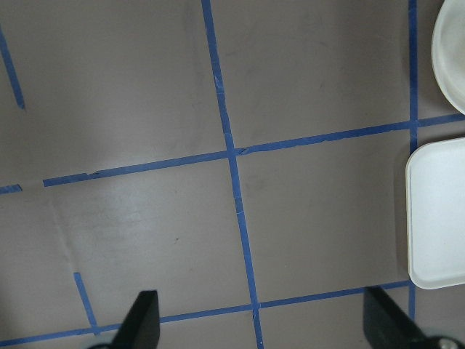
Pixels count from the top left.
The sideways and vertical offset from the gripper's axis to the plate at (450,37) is 246 mm right and 199 mm up.
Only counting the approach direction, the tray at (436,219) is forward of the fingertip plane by 309 mm.
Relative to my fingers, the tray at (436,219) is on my right.
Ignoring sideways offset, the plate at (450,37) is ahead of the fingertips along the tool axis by 257 mm.
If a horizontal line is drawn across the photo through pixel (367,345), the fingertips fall above it.
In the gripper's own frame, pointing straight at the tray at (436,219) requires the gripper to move down.
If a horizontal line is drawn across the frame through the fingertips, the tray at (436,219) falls above it.
